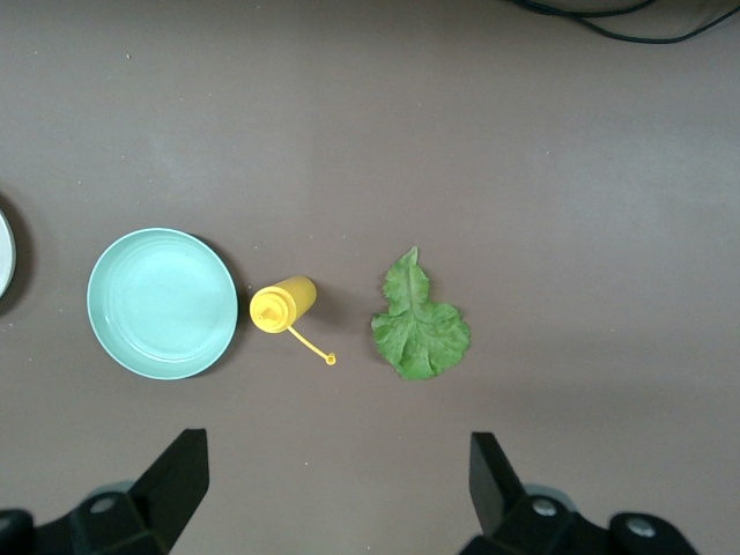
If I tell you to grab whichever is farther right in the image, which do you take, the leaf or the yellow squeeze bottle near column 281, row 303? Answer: the leaf
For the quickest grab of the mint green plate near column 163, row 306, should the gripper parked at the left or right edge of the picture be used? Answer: left
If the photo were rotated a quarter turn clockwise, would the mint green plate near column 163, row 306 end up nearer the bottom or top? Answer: top
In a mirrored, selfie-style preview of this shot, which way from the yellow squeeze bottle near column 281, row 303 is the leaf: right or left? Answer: left
